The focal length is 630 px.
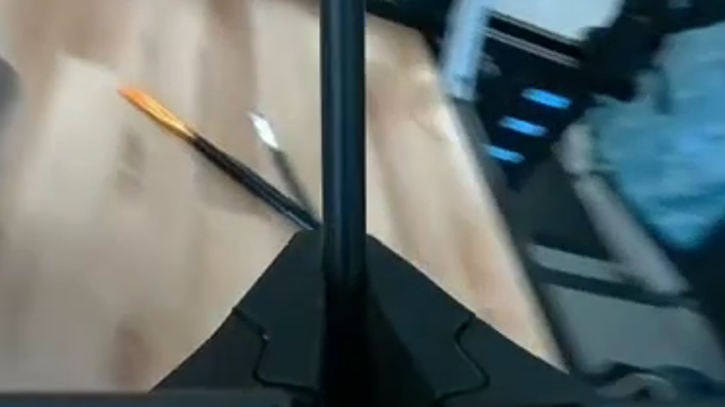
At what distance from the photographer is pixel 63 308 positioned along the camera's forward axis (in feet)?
0.873

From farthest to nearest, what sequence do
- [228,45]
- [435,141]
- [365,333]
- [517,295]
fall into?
[435,141]
[228,45]
[517,295]
[365,333]

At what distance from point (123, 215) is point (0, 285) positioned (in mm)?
73

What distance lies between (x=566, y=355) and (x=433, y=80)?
27.8cm

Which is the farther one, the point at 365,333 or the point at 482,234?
the point at 482,234

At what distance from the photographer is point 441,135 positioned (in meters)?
0.524

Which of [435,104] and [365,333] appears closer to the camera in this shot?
[365,333]

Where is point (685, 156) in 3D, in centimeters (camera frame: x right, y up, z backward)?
(104.0, 15.8, -220.4)

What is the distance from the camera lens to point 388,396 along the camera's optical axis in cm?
7.6

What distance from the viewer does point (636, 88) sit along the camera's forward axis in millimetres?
754

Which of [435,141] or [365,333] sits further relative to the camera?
[435,141]

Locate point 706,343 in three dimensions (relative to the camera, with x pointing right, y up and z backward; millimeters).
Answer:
(1021, -417, -2070)

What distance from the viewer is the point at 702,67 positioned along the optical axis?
217.1 centimetres

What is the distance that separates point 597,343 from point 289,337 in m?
1.919

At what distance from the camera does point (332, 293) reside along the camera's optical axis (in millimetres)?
90

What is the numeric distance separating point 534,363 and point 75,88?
0.359 m

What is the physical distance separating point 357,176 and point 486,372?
0.038 meters

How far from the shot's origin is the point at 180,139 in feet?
1.229

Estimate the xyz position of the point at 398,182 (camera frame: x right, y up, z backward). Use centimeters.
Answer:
(2.3, 1.6, -45.0)

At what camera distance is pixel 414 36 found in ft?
2.089

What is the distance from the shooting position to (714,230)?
2122mm

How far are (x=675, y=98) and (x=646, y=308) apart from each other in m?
0.712

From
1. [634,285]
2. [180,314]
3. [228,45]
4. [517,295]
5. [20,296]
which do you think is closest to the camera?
[20,296]
